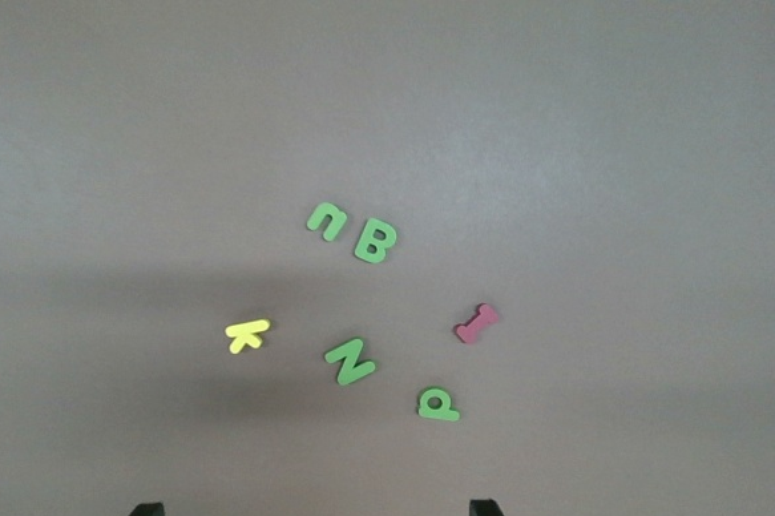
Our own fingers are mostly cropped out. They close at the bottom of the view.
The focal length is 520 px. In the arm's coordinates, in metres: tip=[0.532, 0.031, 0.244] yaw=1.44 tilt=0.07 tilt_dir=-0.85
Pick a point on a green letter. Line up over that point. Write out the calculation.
Green letter: at (354, 371)
Spot straight below the gripper: (350, 346)
Offset right in the picture ≈ 0.003 m
Offset up in the picture ≈ -0.020 m
Picture right, in the arm's axes = (cos(yaw), sin(yaw)) = (cos(1.44), sin(1.44)) = (0.130, 0.991)
Picture up, in the arm's axes = (-sin(yaw), cos(yaw)) = (-0.991, 0.130)
Move = offset right × picture right + offset up × picture up = 0.003 × (0.130, 0.991) + (-0.020) × (-0.991, 0.130) = (0.020, 0.000) m
New position = tip + move = (0.532, 0.031) + (0.020, 0.000) = (0.552, 0.031) m
Length of the move = √(0.020² + 0.000²) = 0.02000 m
Already lined up (within 0.02 m)? 0.02000 ≥ 0.02, so no
